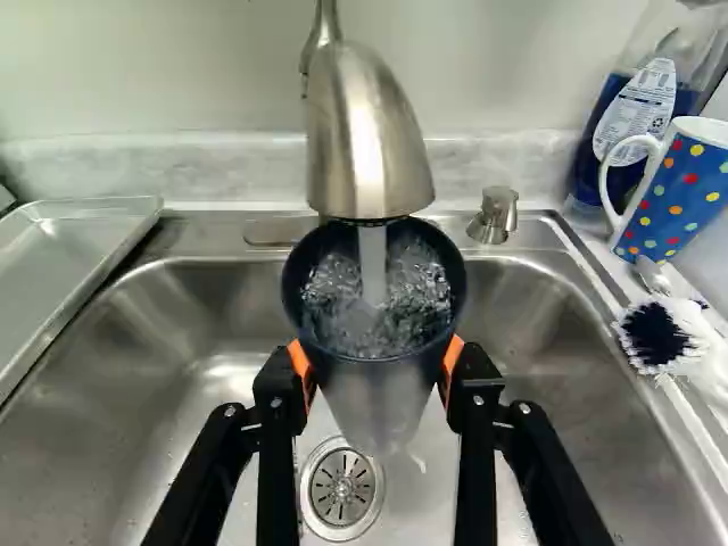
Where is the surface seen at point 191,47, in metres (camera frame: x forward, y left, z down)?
(0.307, 0.211, -0.275)

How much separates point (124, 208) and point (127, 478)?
0.35 m

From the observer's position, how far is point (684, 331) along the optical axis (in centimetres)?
19.7

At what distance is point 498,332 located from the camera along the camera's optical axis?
1.277ft

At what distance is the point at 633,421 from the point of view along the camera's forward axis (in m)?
0.23

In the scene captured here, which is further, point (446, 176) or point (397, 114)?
point (446, 176)

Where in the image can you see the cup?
(375, 396)

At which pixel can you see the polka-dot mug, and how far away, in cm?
(681, 188), 24.9 cm

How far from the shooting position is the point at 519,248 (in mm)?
347

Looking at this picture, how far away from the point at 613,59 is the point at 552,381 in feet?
1.29

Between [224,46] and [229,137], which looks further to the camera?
[229,137]

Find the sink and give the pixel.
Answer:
(115, 377)

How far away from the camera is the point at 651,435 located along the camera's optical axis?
20.9 centimetres

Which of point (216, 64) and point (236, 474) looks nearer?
point (236, 474)

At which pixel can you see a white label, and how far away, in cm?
(639, 112), 27.9 cm

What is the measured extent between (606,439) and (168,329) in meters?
0.52

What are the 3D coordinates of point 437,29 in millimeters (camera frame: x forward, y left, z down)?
(297, -70, -284)

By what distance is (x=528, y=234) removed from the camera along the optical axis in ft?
1.20

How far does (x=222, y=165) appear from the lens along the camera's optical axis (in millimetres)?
381

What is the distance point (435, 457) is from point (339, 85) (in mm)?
422

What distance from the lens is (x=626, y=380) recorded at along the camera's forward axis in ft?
0.77
